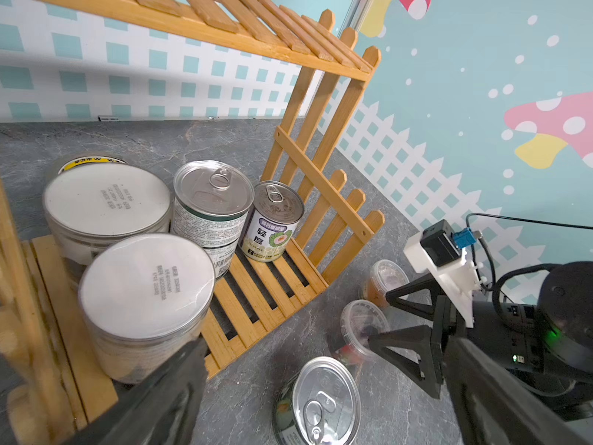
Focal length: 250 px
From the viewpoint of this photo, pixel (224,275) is 13.1 inches away.
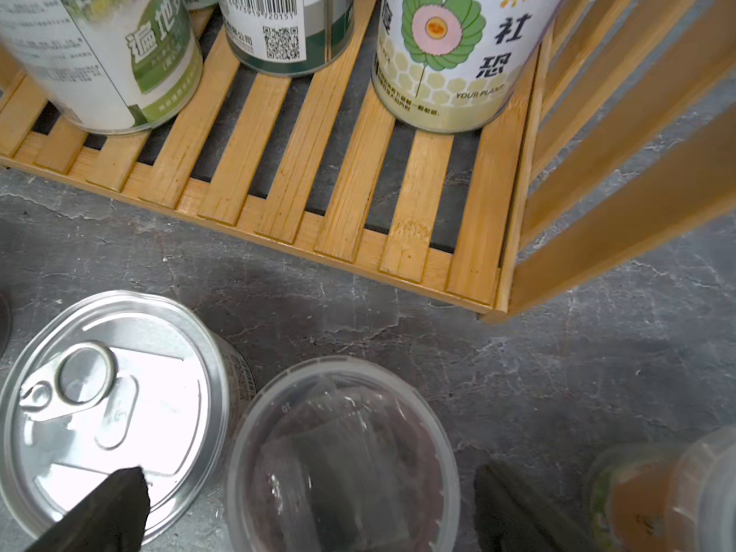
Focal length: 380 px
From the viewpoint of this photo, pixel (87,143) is 7.4 inches away.
